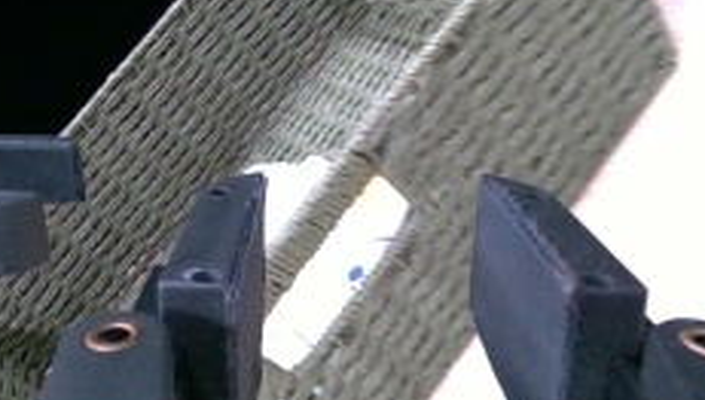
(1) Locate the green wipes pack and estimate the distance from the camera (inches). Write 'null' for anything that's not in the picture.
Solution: null
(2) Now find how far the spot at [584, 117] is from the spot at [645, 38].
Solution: Approximately 1.9 in.
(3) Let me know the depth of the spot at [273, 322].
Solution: Approximately 14.3 in.
